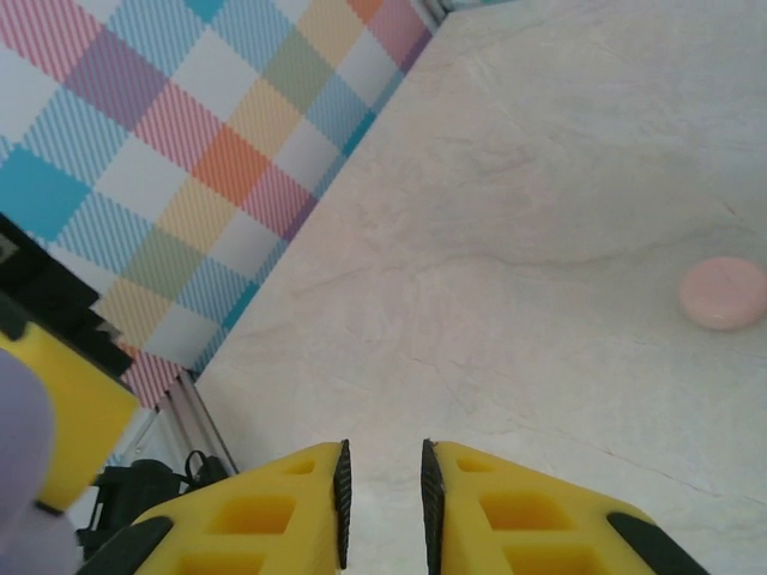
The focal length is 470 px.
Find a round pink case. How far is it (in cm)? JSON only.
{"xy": [723, 292], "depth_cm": 29.5}
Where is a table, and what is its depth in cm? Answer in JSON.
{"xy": [575, 156], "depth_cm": 44.6}
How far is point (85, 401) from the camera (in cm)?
10.6
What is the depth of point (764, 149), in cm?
33.9
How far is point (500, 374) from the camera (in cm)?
39.0
